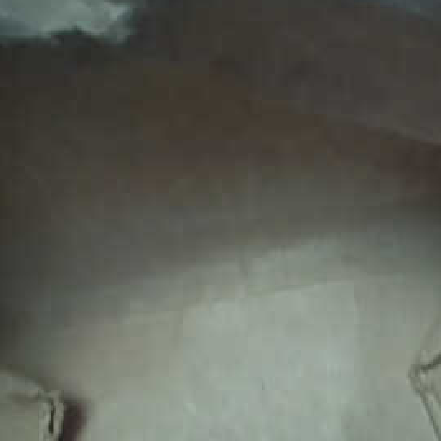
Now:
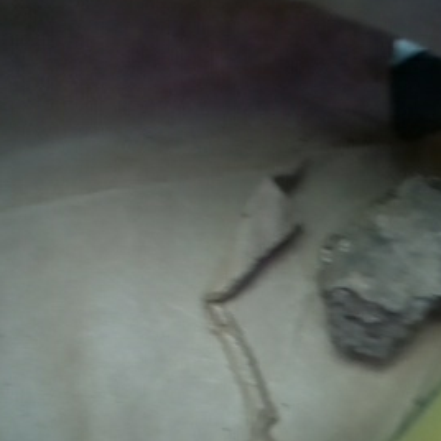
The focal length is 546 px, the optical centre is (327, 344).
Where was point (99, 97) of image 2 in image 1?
[337, 214]
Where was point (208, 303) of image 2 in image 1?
[416, 370]
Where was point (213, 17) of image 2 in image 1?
[426, 158]
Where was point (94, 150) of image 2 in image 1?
[330, 252]
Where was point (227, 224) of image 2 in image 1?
[426, 309]
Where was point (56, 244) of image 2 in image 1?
[303, 321]
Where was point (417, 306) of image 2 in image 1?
out of view
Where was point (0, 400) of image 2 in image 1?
[264, 436]
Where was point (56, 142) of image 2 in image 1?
[303, 246]
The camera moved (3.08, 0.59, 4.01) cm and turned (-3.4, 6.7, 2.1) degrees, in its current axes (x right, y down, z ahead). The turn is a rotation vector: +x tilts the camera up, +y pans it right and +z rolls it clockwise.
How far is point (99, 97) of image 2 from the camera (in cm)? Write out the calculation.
In image 1: (337, 214)
Lens distortion: too large to triangulate
Depth: about 11.0 cm
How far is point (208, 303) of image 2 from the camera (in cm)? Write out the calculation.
In image 1: (416, 370)
Lens distortion: small
With the camera's turn undone = (416, 370) rotated by (3.4, -6.7, -2.1) degrees = (352, 335)
Parallax in x = 352 - 208 = 144 px
Pixels from centre = 352 - 327 = 25 px
Depth = (focal length * move right - pixels from centre * move ahead) / parallax = (546 * 3.08 - 25 * 4.01) / 144 = (1681.68 - 100.25) / 144 = 1581.43 / 144 = 11.0 cm
